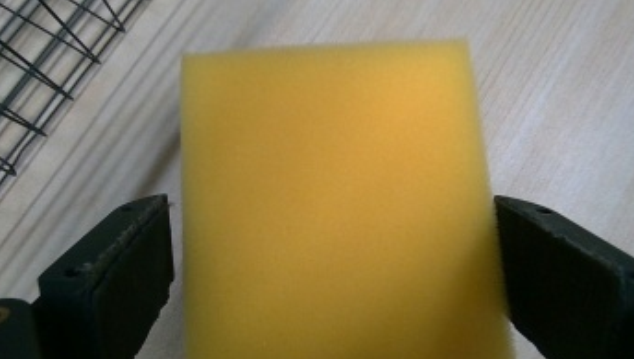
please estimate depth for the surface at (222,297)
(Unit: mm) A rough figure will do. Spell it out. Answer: seventy-three millimetres
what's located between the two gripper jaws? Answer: A yellow-orange foam block is between the jaws.
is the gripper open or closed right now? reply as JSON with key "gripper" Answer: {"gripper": "open"}
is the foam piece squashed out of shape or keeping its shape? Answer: It is keeping its blocky shape.
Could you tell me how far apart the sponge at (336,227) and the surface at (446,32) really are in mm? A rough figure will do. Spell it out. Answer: eighty-seven millimetres
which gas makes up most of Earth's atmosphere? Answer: Nitrogen
